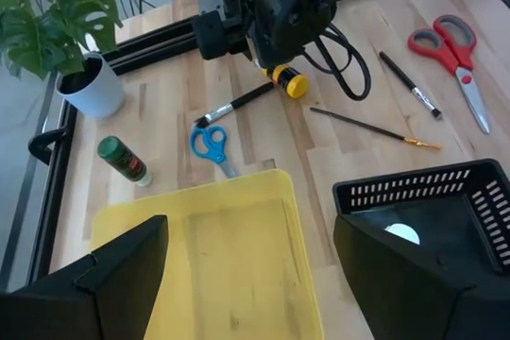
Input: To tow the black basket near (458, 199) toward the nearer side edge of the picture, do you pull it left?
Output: No
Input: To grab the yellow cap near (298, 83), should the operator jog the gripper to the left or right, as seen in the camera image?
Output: Right
